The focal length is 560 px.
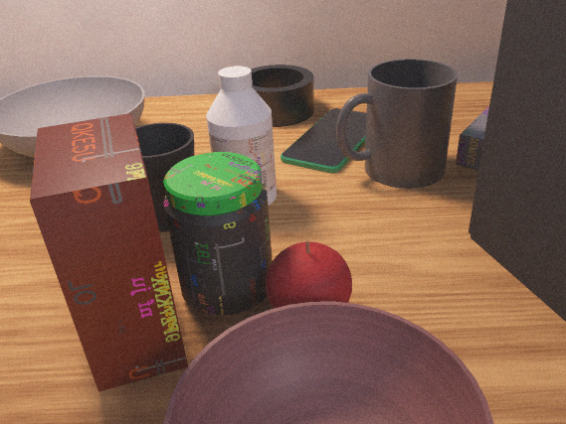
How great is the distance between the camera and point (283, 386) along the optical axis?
35.5 cm

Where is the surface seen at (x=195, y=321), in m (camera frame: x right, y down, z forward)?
(-0.068, 0.085, 0.431)

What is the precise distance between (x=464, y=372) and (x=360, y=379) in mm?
73

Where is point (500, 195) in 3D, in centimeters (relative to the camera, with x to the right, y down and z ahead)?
(17.6, -1.4, 44.7)

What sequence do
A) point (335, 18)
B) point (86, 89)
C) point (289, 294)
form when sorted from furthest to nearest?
point (335, 18) → point (86, 89) → point (289, 294)

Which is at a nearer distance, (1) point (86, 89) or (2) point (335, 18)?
(1) point (86, 89)

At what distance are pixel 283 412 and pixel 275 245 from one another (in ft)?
0.608

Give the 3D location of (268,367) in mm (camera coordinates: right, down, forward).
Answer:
(-10, 100, 354)

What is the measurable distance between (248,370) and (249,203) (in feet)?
0.372

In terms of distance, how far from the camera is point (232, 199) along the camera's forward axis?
0.377 metres

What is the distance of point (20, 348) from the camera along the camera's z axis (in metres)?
0.417

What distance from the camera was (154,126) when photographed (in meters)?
0.537

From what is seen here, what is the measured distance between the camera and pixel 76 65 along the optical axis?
86.6 centimetres

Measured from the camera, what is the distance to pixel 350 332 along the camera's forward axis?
356 mm

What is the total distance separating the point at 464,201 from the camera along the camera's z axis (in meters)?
0.554

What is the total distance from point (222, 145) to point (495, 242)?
0.848 feet

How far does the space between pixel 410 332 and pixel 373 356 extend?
32 millimetres

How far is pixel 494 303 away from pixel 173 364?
248 millimetres

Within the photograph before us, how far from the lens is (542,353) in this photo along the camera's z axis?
38.6cm

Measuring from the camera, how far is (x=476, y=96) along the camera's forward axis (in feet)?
2.538

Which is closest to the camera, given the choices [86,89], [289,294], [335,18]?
[289,294]

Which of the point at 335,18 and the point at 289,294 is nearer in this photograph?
the point at 289,294
